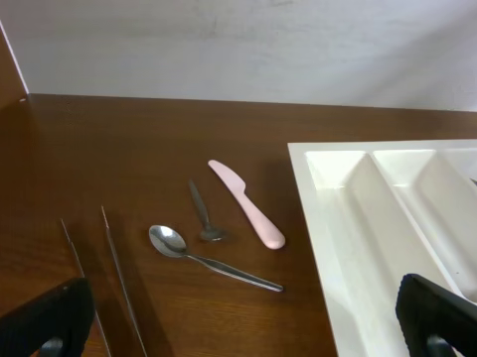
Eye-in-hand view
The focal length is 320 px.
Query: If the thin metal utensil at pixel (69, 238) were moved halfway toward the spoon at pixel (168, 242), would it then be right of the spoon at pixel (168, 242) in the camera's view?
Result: no
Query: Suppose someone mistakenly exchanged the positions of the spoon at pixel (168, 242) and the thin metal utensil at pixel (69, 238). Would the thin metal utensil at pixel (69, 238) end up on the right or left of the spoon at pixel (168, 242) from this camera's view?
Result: right
